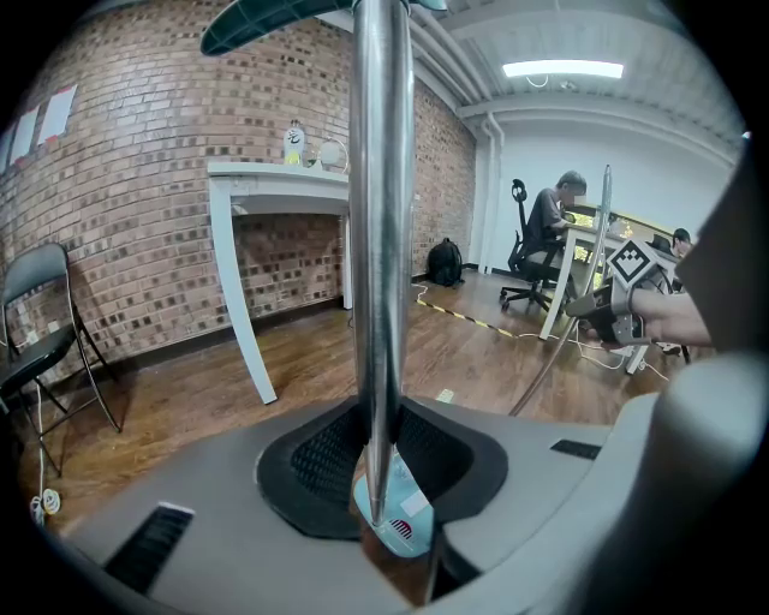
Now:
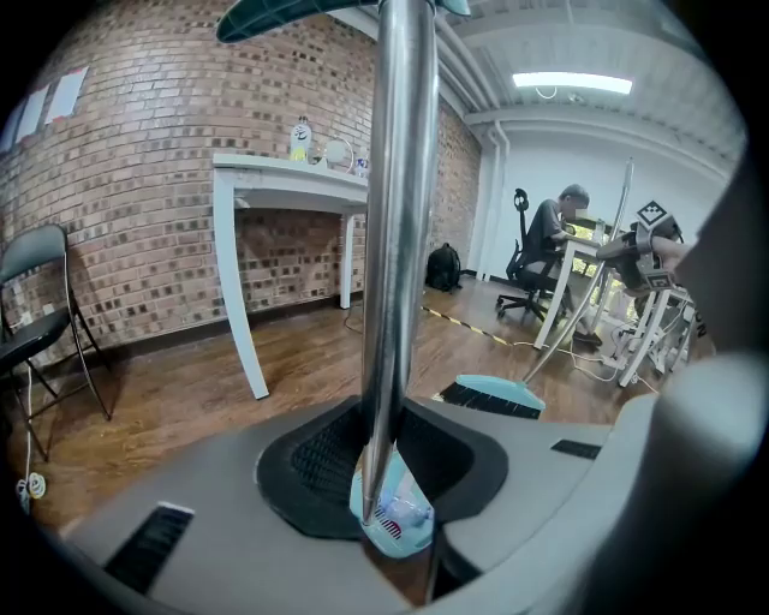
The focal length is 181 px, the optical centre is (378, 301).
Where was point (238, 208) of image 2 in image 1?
[236, 215]
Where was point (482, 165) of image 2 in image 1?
[477, 157]
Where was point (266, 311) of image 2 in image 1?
[270, 316]
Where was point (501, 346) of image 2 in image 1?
[507, 339]
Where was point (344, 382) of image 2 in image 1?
[351, 383]
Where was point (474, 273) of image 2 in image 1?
[475, 266]
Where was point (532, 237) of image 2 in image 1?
[532, 227]
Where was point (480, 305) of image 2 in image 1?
[483, 298]
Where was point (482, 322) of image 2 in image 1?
[486, 315]
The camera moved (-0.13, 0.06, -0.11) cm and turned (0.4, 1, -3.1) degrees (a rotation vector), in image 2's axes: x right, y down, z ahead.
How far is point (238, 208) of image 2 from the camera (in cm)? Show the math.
Same point in image 1: (236, 215)
Lens distortion: too large to triangulate
Depth by eye ≈ 71.5 cm
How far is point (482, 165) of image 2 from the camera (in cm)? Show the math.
Same point in image 1: (477, 157)
Lens distortion: too large to triangulate
Depth by eye ≈ 252.5 cm
